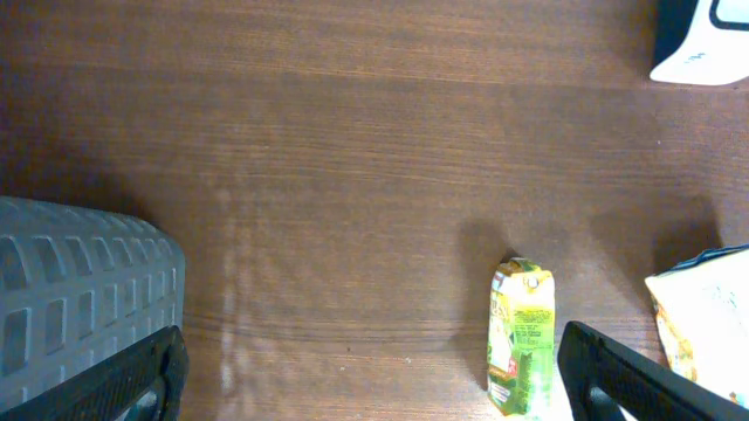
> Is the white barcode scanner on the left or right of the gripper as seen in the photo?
right
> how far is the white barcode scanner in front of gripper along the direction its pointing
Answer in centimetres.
30.0 centimeters
